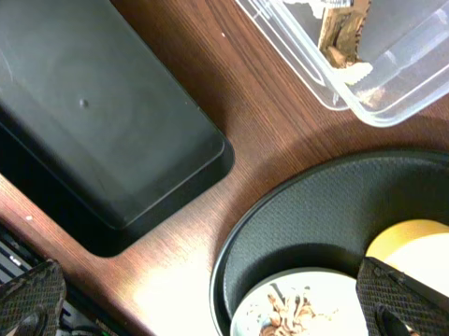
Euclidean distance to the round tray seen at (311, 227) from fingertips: 26.4 cm.
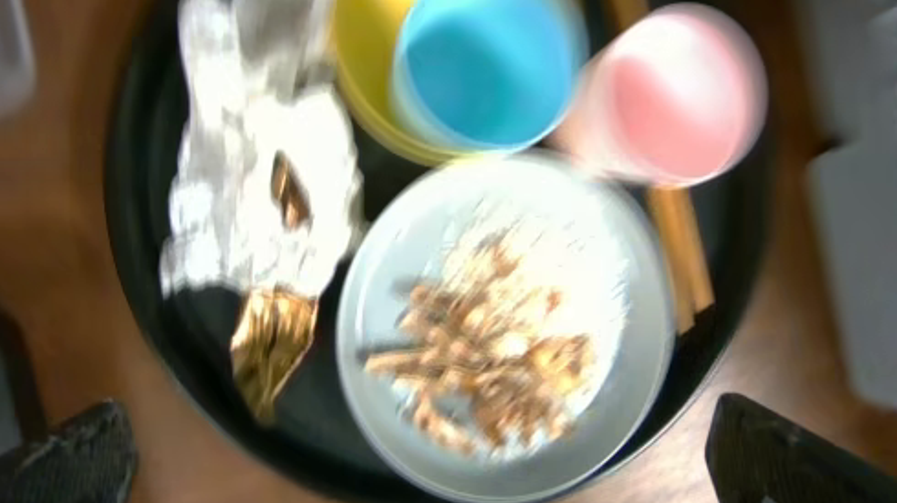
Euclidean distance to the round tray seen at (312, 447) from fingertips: 24.1 cm.
